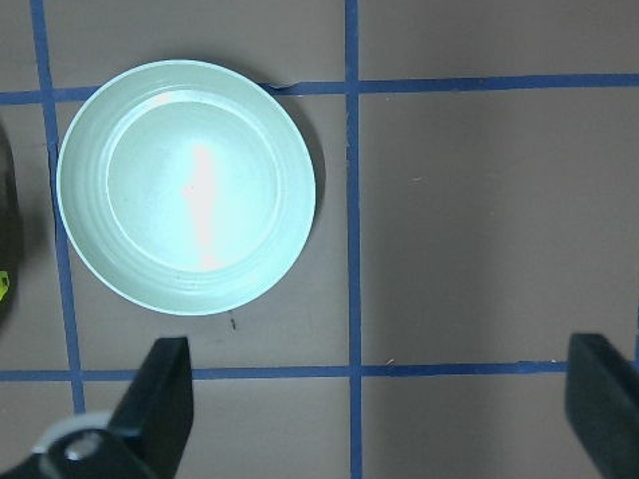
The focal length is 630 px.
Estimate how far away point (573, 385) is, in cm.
14.2
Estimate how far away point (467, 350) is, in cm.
52.5
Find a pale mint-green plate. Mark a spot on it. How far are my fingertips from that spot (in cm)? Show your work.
Where the fingertips would meet: at (378, 347), depth ≈ 15.9 cm
Pale mint-green plate: at (185, 187), depth ≈ 49.5 cm
Ahead = object depth − fingertip depth = 49.5 − 15.9 = 33.6 cm
Right of the fingertips ≈ -12.7 cm
Down from the fingertips ≈ -4.5 cm
Total distance = √(ahead² + right² + down²) = √(33.6² + (-12.7)² + (-4.5)²) = 36.2 cm
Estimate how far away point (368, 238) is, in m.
0.507
